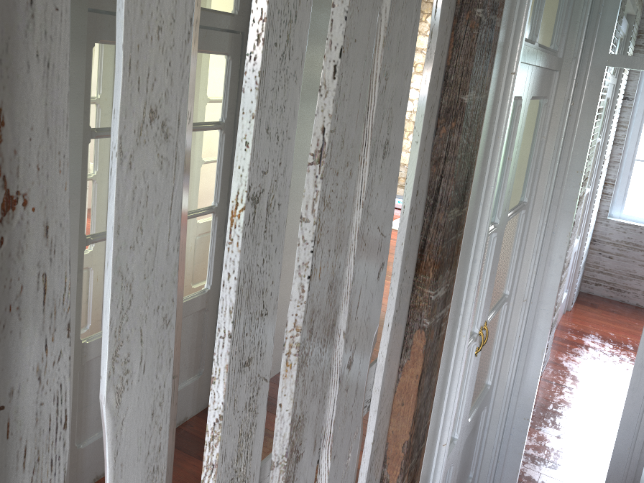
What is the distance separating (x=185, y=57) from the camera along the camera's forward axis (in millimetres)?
612

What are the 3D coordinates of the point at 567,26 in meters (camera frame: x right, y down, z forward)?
(0.99, -0.87, 2.49)

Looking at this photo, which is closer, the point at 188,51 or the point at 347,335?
the point at 188,51

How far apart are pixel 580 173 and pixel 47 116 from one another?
264 cm

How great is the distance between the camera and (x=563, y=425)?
3977 mm

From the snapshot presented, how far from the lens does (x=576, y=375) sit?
4.65 meters

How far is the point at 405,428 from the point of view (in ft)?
5.16

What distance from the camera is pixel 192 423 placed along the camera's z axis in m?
3.54

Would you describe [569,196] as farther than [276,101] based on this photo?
Yes

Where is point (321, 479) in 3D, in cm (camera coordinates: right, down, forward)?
(0, 46, 126)

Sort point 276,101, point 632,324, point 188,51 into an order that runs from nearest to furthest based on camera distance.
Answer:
point 188,51 → point 276,101 → point 632,324

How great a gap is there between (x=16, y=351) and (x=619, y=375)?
16.2 ft

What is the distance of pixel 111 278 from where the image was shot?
603 millimetres

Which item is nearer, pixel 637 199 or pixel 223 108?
pixel 223 108

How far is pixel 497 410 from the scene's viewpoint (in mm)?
3019

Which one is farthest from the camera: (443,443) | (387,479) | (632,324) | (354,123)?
(632,324)

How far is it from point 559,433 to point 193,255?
107 inches

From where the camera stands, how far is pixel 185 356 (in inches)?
135

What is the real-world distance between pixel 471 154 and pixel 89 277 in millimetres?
2965

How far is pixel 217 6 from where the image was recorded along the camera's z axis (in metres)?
5.94

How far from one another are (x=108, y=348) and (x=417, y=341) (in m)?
0.99

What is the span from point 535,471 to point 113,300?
11.1ft

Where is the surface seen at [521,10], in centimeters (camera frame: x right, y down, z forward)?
(50, -58, 154)
